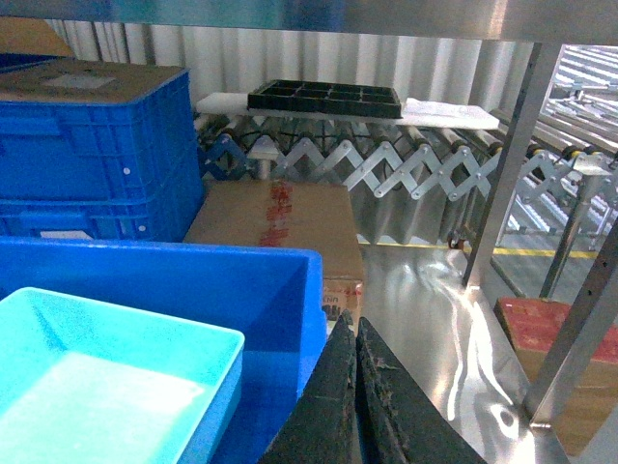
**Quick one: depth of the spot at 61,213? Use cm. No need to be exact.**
65 cm

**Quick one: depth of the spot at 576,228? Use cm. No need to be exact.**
115 cm

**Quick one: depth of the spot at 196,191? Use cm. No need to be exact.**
98 cm

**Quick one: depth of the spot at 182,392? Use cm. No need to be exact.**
50 cm

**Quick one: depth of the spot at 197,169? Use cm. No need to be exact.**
99 cm

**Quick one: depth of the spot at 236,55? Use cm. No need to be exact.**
166 cm

